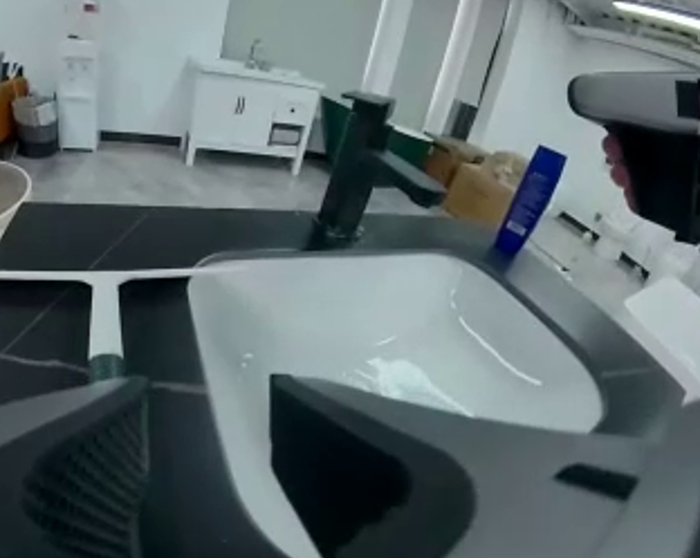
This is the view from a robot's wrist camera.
- Compute the depth of pixel column 344, row 77 in camera coordinates. No need to be exact.
- Approximately 293 cm.
- Would you say pixel column 360, row 59 or pixel column 102, row 34 is farther from the camera?
- Pixel column 360, row 59.
- Depth reading at pixel column 97, row 61? No need to be exact.
- Approximately 148 cm.
- Out of pixel column 198, row 397 and pixel column 68, row 135, which one is the farther away?
- Pixel column 68, row 135.
- Compute the depth of pixel column 232, row 117 in camera coordinates. No need to be exact.
- Approximately 213 cm.
- How far is pixel column 102, row 34 from pixel column 97, row 61? No need to be exact.
- Approximately 33 cm.
